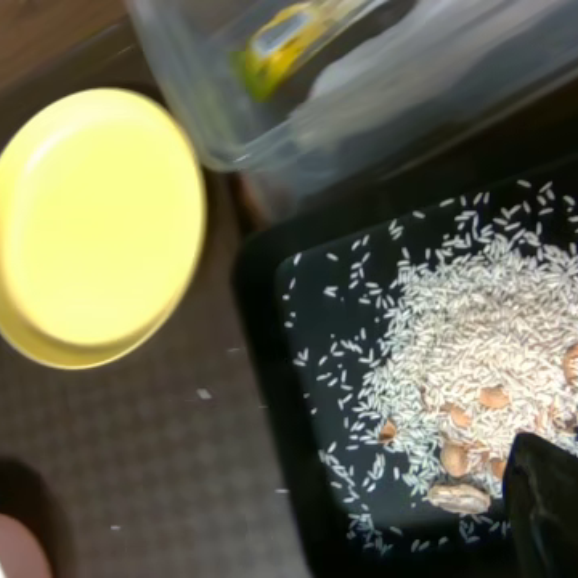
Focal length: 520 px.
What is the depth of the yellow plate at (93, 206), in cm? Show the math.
Actual span ~ 18.8 cm
Edge pixels: (64, 368), (115, 89)
Span in the image = sqrt((115 - 64)**2 + (368 - 89)**2) = 284 px
Distance = focal length * actual span / span in the image = 520 * 18.8 / 284 = 34.4 cm
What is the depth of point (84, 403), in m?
0.35
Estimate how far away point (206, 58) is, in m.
0.33
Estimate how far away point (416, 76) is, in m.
0.25
